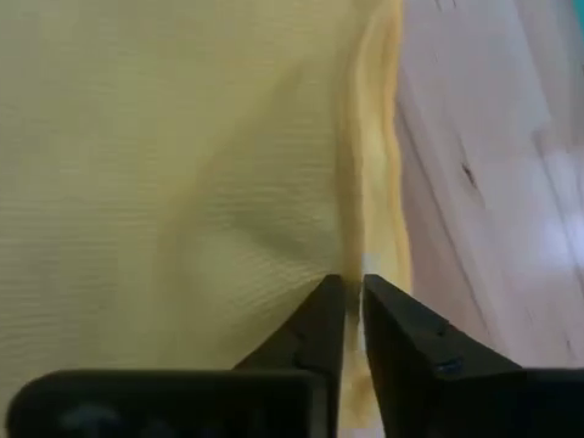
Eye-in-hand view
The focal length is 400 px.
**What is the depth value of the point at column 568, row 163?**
Roughly 21.2 cm from the viewpoint.

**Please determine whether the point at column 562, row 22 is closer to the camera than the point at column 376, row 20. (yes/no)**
No.

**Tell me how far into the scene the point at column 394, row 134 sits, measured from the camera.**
15.8 cm from the camera.

